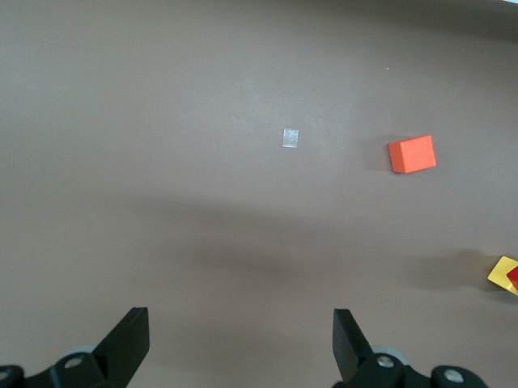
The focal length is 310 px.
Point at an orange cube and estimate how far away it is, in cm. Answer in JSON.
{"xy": [413, 153], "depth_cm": 48.4}
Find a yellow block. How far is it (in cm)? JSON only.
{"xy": [506, 264], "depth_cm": 53.7}
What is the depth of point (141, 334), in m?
0.144
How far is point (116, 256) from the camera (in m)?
0.550
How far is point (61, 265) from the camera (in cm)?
55.2
